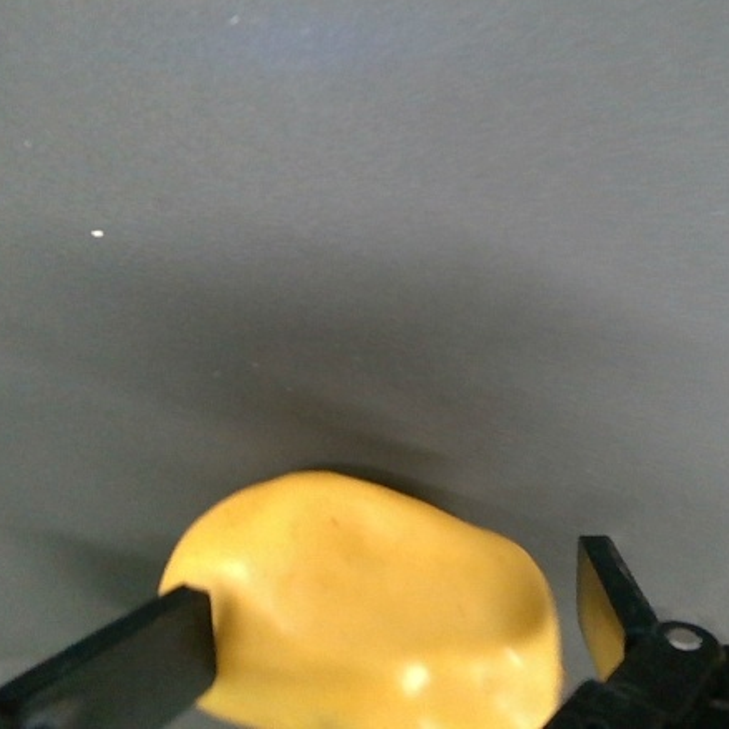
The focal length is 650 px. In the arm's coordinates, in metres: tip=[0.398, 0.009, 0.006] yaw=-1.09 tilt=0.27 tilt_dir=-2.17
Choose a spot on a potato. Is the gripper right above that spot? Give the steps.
Potato: pixel (374, 603)
Where the gripper would land: (394, 580)
Gap right in the picture: about -0.006 m
Gap up in the picture: about 0.015 m (measured parallel to the ground, though from here the point appears below the landing spot)
Picture right, in the arm's axes = (cos(yaw), sin(yaw)) = (cos(-1.09), sin(-1.09)) = (0.462, -0.887)
Picture up, in the arm's axes = (-sin(yaw), cos(yaw)) = (0.887, 0.462)
Move = gap right * picture right + gap up * picture up = -0.006 * (0.462, -0.887) + 0.015 * (0.887, 0.462) = (0.011, 0.012) m
Goal = tip + move = (0.398, 0.009) + (0.011, 0.012) = (0.409, 0.021) m
Length of the move = sqrt(0.011^2 + 0.012^2) = 0.016 m
Lined up (within 0.02 m)? 0.016 < 0.02, so yes
